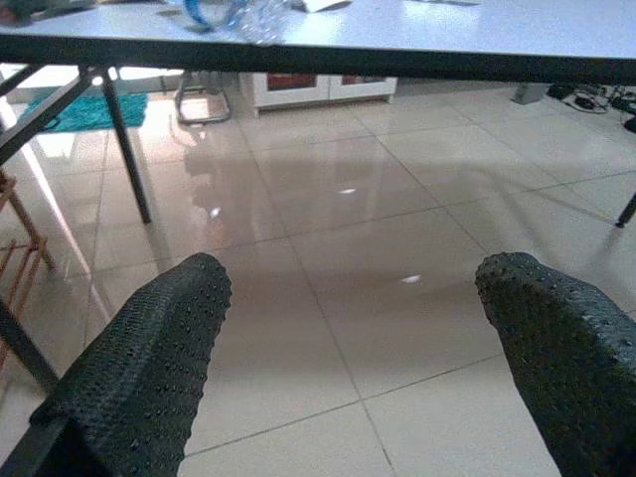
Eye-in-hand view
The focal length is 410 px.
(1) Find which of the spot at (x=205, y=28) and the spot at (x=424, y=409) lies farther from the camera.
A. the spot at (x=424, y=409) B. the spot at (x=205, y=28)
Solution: A. the spot at (x=424, y=409)
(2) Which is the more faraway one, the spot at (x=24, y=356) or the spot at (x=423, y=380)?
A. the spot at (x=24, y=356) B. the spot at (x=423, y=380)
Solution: B. the spot at (x=423, y=380)
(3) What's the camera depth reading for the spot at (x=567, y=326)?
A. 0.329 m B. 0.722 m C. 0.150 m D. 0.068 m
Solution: D. 0.068 m
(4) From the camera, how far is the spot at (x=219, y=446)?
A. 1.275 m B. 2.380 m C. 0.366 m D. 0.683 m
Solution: D. 0.683 m
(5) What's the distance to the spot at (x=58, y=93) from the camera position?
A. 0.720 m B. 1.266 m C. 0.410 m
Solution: A. 0.720 m
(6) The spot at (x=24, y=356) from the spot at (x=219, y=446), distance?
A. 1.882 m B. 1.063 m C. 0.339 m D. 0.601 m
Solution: C. 0.339 m
